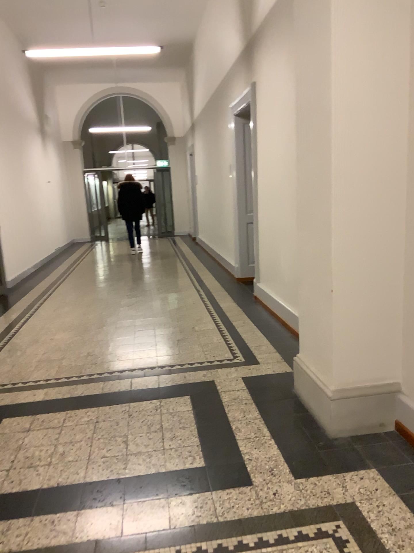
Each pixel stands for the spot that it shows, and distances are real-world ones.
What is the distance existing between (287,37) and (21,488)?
3785 mm

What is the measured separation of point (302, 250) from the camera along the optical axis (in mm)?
2797

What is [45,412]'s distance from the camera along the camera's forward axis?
2.98 m

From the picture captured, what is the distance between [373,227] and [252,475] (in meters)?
1.39

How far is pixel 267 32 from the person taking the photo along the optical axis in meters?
4.48

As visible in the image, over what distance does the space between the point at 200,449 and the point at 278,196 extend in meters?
2.86

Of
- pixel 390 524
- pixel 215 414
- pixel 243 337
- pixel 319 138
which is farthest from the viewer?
pixel 243 337

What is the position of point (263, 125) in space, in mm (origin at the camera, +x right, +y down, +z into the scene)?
(593, -1507, 4750)

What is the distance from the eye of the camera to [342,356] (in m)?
2.47

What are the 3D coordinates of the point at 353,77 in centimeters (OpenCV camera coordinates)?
(72, -94, 223)

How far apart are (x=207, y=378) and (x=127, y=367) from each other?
70 centimetres

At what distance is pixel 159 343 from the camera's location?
4164 mm

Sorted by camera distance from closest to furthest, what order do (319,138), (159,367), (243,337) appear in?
(319,138)
(159,367)
(243,337)

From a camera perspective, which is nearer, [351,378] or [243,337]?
[351,378]

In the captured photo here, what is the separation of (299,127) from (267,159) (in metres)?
2.13

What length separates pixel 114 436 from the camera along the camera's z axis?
2639 mm

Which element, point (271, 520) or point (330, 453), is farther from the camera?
point (330, 453)

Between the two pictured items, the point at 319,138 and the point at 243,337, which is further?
the point at 243,337

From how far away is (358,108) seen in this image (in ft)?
7.40

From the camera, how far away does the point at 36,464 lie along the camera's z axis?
94.5 inches

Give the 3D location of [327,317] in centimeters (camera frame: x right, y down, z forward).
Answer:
(66, 25, 246)

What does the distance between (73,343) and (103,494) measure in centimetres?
230

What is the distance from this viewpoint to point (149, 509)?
2.01 meters
